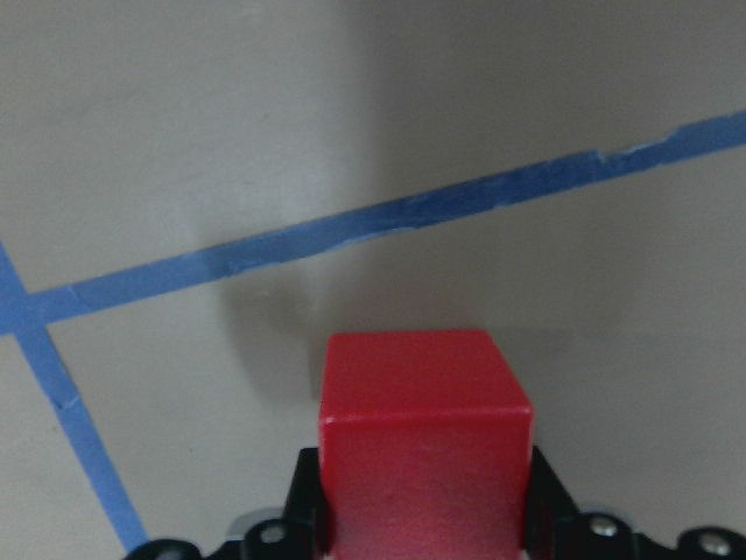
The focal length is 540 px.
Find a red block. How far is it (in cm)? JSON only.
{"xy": [426, 419], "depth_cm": 12.5}
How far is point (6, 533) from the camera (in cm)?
18.6
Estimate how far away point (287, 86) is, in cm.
14.6
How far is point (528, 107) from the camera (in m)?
0.151
